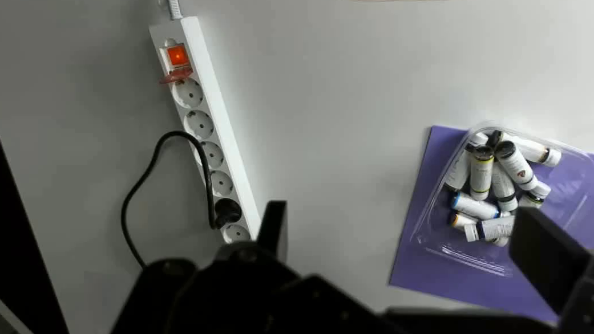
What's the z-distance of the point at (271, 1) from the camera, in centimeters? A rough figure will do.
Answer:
Estimated at 50 cm.
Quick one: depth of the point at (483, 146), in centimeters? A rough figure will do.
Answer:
Its depth is about 47 cm.
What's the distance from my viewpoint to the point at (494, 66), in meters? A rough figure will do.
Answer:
The depth is 0.47 m.
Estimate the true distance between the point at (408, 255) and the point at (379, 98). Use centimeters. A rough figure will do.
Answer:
Roughly 23 cm in a straight line.
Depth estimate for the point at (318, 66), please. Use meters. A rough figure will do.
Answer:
Its depth is about 0.52 m.
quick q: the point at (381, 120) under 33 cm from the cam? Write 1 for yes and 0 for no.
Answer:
0
